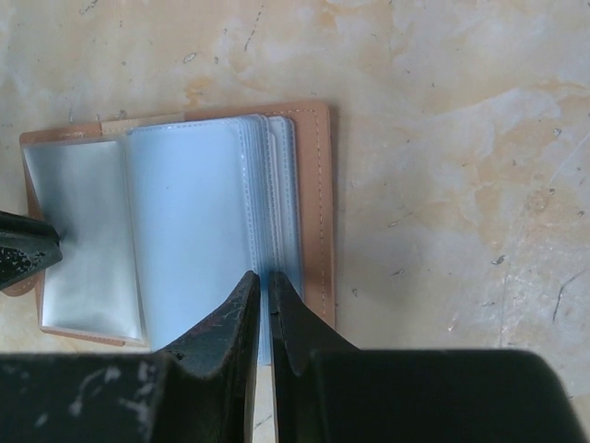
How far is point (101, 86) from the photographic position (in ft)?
0.597

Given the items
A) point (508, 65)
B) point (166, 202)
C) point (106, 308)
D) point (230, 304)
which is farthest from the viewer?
point (106, 308)

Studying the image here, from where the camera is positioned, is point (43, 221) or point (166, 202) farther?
point (43, 221)

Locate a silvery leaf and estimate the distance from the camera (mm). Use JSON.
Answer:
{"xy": [83, 231], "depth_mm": 185}

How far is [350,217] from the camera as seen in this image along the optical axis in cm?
15.1

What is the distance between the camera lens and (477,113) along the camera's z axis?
13.5cm

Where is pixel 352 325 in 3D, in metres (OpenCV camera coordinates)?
(0.022, 0.040, 0.153)

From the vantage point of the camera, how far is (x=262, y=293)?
152mm

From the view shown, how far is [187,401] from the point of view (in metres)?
0.045

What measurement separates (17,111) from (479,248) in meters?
0.228

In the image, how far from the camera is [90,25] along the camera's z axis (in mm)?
181

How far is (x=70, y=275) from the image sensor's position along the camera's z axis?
0.191 meters

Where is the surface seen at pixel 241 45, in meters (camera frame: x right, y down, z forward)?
(-0.021, -0.070, 0.159)

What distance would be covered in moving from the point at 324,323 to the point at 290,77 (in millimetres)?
99

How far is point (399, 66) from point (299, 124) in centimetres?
4.0

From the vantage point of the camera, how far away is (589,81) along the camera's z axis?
0.125 metres

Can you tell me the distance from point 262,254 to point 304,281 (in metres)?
0.021
